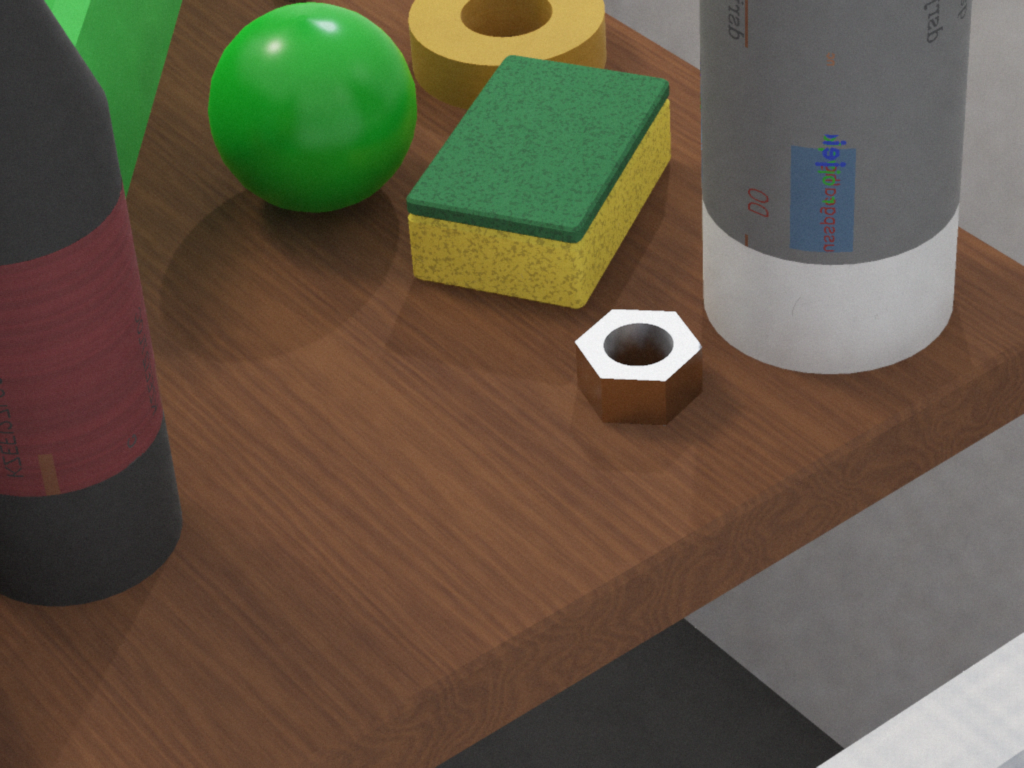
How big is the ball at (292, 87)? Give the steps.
Real size ≈ 6.5 cm
Endpoints: (239, 34), (386, 181)
Size in pixels = √((386 − 239)² + (181 − 34)²) = 208 px
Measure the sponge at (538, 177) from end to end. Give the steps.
Real size ≈ 7.1 cm
Endpoints: (434, 158), (646, 198)
Size in pixels = √((646 − 434)² + (198 − 158)²) = 216 px
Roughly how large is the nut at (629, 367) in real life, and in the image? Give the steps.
Real size ≈ 3.6 cm
Endpoints: (577, 367), (701, 367)
Size in pixels = 701 − 577 = 124 px
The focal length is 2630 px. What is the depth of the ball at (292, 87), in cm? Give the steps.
Distance = focal length × real size ÷ size in pixels = 2630 × 6.5 ÷ 208 = 82.2 cm
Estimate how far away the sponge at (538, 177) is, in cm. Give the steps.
Distance = focal length × real size ÷ size in pixels = 2630 × 7.1 ÷ 216 = 86.4 cm
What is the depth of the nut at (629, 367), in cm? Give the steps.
Distance = focal length × real size ÷ size in pixels = 2630 × 3.6 ÷ 124 = 76.4 cm
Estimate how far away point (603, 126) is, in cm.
82.9
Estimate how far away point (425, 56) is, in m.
0.90
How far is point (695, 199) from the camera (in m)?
0.85
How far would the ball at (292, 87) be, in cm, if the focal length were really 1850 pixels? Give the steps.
Distance = focal length × real size ÷ size in pixels = 1850 × 6.5 ÷ 208 = 57.8 cm
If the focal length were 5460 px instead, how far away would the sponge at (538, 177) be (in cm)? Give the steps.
Distance = focal length × real size ÷ size in pixels = 5460 × 7.1 ÷ 216 = 179.5 cm
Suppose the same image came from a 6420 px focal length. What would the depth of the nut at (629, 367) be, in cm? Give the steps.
Distance = focal length × real size ÷ size in pixels = 6420 × 3.6 ÷ 124 = 186.4 cm
